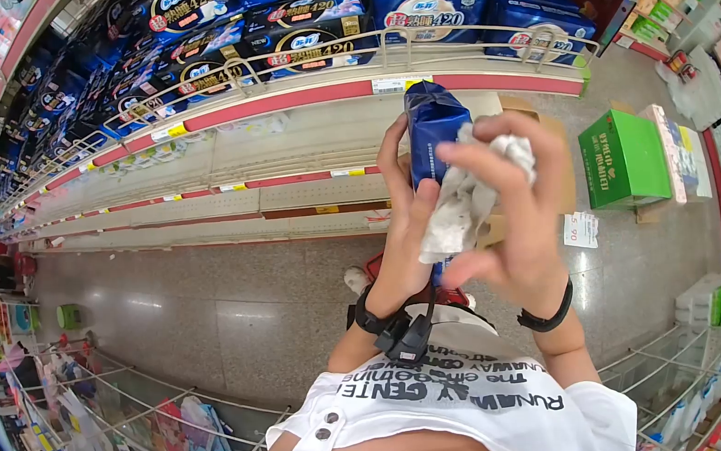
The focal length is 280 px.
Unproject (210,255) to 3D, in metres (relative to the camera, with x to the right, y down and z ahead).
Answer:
(-0.840, 0.175, 1.427)

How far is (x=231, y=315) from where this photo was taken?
1.388 m

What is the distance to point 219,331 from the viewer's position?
1385 millimetres

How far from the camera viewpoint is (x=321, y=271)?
143.2 cm

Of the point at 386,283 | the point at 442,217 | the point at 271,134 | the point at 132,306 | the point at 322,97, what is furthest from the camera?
the point at 132,306

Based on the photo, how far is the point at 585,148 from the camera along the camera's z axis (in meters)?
1.255

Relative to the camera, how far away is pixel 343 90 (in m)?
0.336

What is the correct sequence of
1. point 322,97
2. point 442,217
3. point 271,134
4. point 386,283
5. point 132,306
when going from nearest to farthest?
point 442,217, point 386,283, point 322,97, point 271,134, point 132,306

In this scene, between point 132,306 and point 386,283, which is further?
point 132,306

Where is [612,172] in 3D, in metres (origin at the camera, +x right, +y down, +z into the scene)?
(1.370, -0.264, 1.064)

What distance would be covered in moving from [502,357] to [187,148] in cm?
88.1

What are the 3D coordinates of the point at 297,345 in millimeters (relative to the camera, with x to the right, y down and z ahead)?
(-339, 651, 1412)

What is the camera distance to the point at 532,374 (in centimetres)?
23.1

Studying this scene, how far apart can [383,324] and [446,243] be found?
0.444ft

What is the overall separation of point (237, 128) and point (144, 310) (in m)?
1.555

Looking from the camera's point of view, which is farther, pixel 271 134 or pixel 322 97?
pixel 271 134

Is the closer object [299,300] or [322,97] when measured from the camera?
[322,97]

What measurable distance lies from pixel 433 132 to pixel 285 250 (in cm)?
138.1

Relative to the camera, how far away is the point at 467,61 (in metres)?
0.310

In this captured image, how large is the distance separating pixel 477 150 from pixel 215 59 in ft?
1.036

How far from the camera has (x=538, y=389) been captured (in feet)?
0.674

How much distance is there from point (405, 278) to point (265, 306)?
4.523ft

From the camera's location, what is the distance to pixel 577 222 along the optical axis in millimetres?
1286
